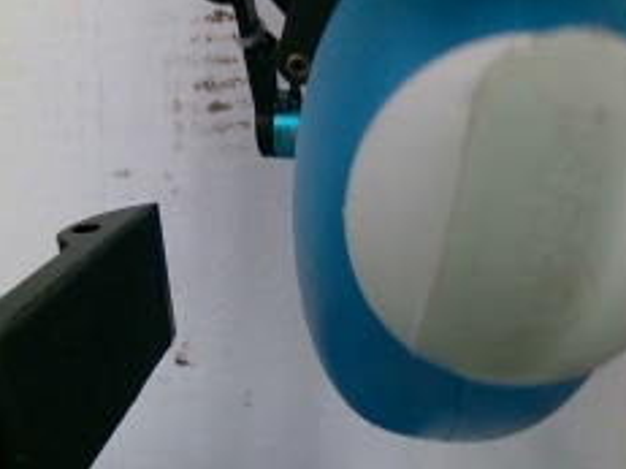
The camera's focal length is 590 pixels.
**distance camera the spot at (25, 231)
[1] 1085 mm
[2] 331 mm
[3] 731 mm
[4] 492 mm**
2

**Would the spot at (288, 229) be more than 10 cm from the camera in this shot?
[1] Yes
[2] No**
1

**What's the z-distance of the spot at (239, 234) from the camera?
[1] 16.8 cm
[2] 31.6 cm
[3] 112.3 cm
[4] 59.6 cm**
2

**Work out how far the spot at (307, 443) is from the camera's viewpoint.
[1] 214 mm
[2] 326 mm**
2

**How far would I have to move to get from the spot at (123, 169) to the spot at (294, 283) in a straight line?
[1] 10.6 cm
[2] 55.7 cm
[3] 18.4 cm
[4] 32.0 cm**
1

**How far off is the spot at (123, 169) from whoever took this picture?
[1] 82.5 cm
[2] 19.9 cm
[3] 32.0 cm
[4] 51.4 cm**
3

